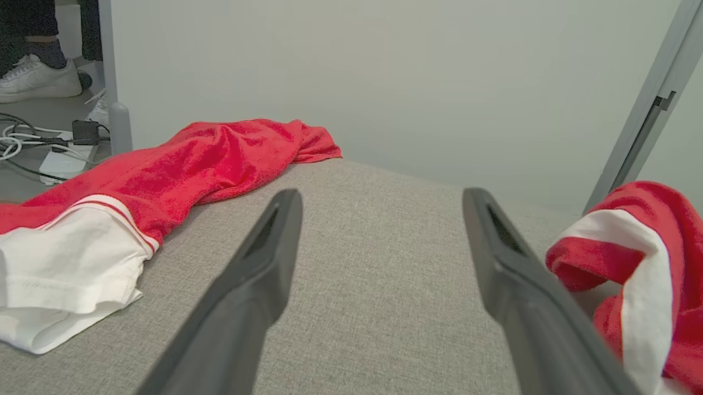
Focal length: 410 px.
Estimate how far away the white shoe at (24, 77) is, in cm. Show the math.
Real size ≈ 13.0 cm
Opposite edges: (23, 57), (27, 99)
Size in the image = sqrt((27 - 23)^2 + (99 - 57)^2) = 42 px
Depth = focal length * real size / size in the image = 410 * 13.0 / 42 = 126.9 cm
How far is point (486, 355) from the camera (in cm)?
25.2
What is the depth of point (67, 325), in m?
0.22
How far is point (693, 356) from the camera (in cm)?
22.6
